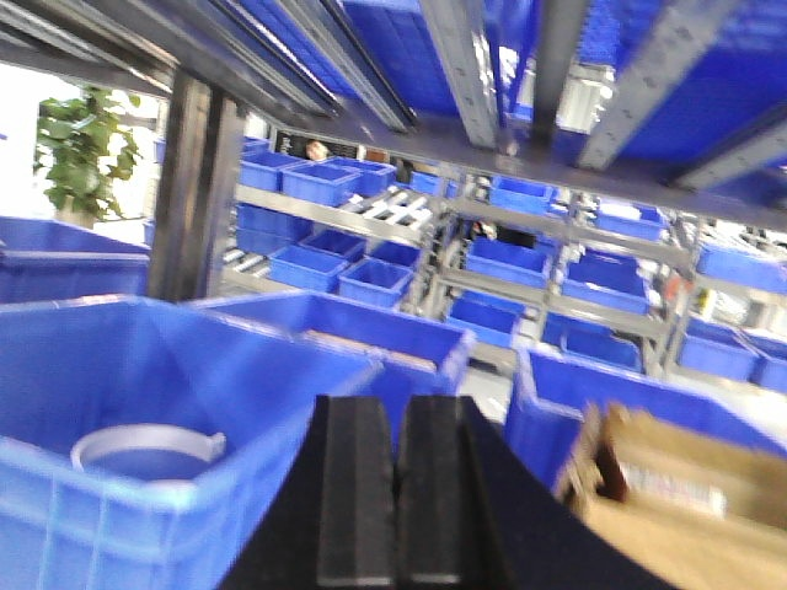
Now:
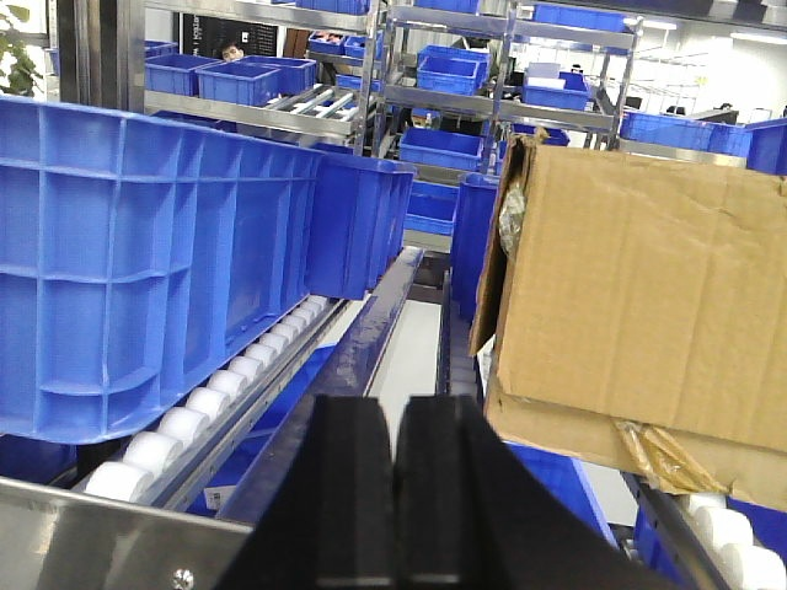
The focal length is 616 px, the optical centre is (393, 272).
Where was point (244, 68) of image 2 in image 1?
[327, 170]
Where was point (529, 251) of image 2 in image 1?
out of view
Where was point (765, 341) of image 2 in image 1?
out of view
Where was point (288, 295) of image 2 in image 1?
hidden
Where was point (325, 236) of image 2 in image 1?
hidden
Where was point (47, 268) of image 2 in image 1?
out of view
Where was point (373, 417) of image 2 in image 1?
on the gripper
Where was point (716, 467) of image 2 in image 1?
out of view
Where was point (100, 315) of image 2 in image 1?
out of view
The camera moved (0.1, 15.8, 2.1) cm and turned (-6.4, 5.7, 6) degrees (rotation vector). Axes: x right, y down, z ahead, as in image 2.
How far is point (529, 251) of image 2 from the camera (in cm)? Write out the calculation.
Same point in image 1: out of view, so can't triangulate
Depth by eye ≈ 37.4 cm
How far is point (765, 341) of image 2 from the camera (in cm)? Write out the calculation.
Same point in image 1: out of view, so can't triangulate
Depth by eye ≈ 35.4 cm
